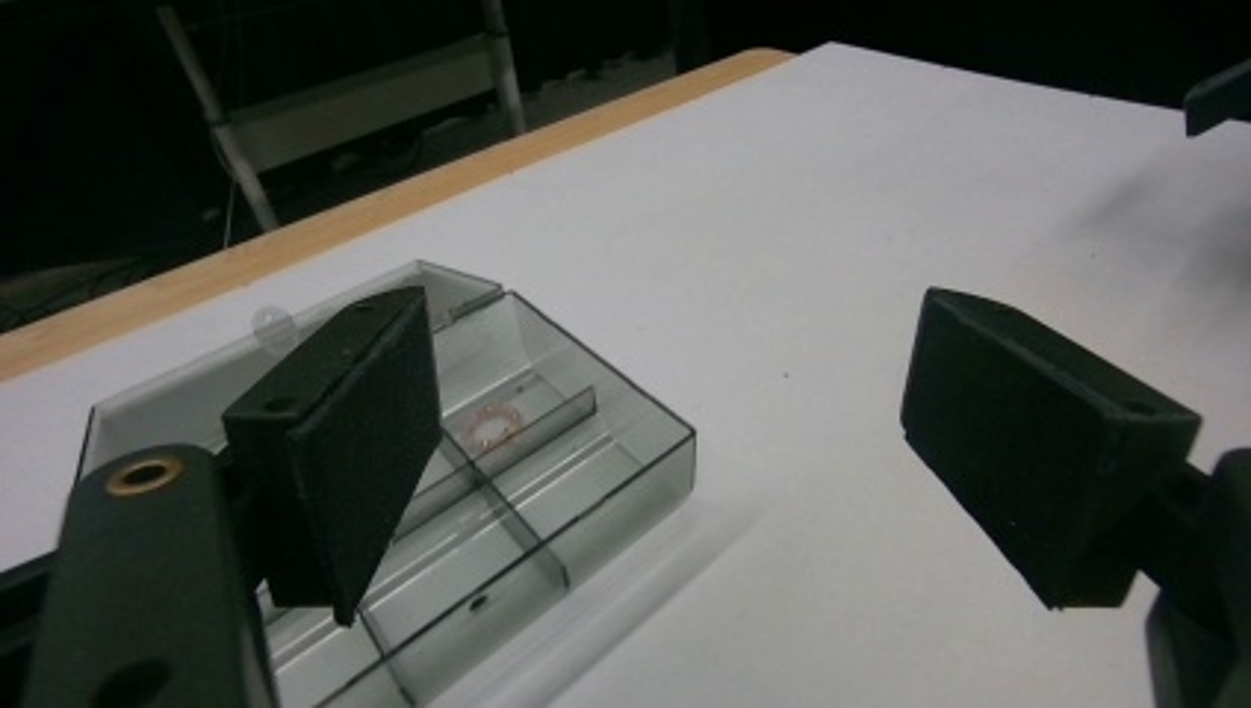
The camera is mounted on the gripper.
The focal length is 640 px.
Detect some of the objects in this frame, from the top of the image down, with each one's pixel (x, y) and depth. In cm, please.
- metal rack: [255, 140], 151.0 cm
- clear plastic compartment box: [547, 464], 27.4 cm

